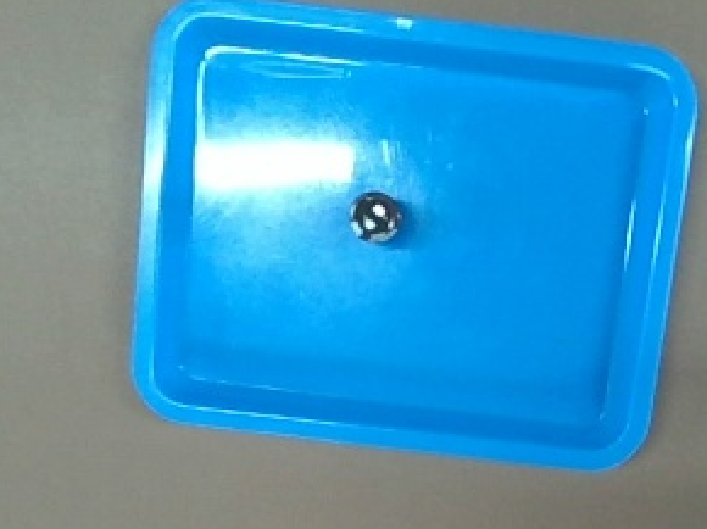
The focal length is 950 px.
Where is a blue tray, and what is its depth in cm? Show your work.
Pixel: (498, 332)
Edge pixels: (144, 202), (672, 264)
Size in the image = sqrt((672 - 144)^2 + (264 - 202)^2) = 532 px
Physical size ≈ 33.1 cm
Depth = focal length * physical size / size in the image = 950 * 33.1 / 532 = 59.1 cm
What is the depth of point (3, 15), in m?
0.590
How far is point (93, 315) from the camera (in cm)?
62.3
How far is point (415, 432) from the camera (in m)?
0.611
